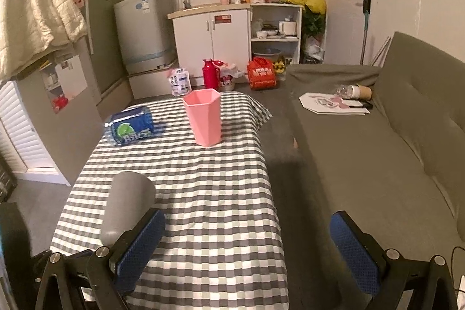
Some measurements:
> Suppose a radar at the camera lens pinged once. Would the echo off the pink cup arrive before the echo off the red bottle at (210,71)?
Yes.
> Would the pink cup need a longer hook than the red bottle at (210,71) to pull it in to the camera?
No.
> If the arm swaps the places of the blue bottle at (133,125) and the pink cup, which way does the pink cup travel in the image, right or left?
Left.
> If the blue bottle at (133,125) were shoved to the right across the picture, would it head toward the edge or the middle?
The middle.
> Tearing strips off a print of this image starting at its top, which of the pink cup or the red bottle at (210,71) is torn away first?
The red bottle.
